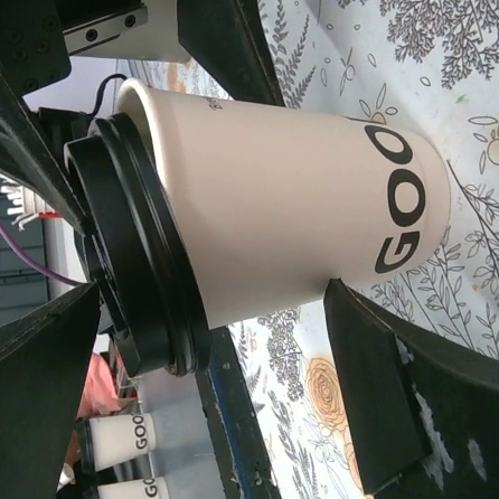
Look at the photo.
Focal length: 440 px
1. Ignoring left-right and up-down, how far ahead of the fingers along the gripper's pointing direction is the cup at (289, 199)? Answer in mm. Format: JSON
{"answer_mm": 6}
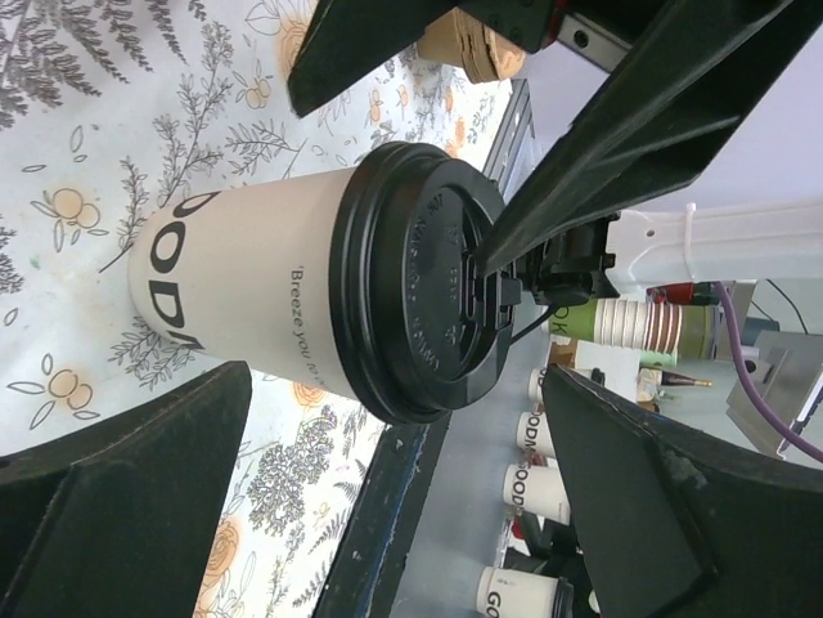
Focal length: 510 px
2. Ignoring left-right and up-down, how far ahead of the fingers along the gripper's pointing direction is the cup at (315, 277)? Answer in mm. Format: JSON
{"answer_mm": 13}
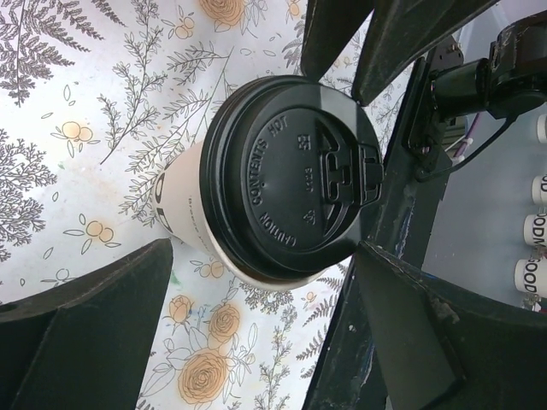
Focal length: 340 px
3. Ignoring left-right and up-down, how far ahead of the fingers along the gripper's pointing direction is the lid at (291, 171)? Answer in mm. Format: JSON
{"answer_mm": 10}
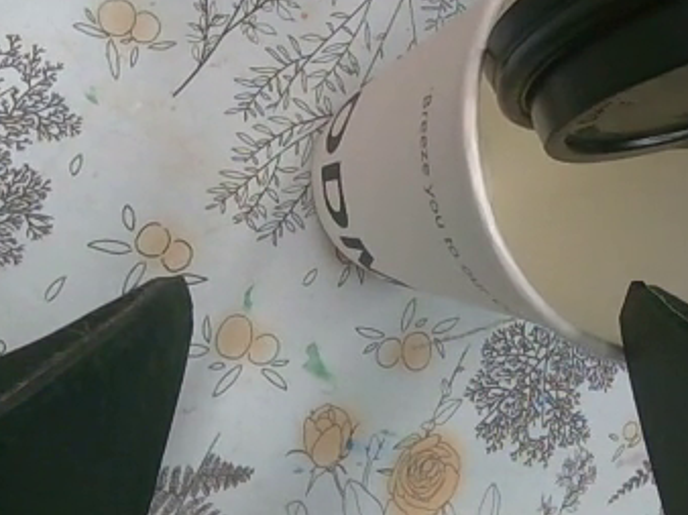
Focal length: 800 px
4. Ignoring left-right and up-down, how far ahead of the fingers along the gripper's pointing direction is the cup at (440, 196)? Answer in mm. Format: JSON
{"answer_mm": 10}
